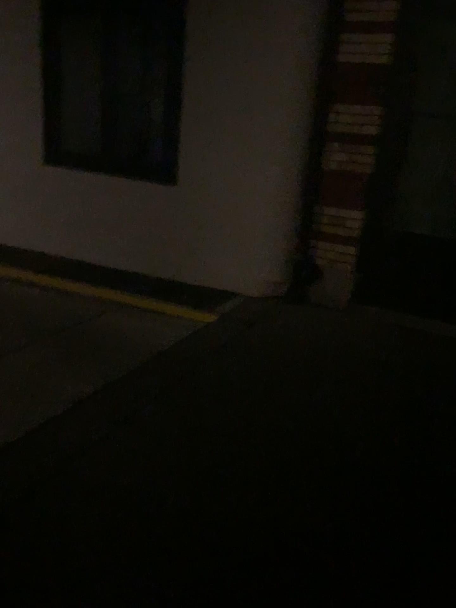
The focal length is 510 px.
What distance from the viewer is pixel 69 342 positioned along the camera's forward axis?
327 centimetres

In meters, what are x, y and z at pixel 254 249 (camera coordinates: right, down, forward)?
(0.23, -0.41, 4.31)

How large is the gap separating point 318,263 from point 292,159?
878 millimetres

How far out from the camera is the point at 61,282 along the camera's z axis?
176 inches

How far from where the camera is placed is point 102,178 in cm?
478

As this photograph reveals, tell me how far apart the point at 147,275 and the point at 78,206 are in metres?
0.97

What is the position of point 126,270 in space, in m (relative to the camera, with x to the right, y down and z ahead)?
(-0.97, -0.25, 4.86)

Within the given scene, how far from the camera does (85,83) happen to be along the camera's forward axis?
4.62 m

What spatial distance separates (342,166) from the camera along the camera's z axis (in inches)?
156

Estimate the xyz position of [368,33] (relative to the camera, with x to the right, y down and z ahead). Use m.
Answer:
(1.01, -1.89, 3.65)

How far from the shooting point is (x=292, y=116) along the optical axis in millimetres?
3881

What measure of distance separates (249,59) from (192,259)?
5.60ft

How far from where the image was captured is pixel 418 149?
155 inches

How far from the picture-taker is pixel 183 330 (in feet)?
11.7

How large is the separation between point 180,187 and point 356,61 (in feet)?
5.65

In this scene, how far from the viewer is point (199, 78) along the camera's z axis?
4137 mm
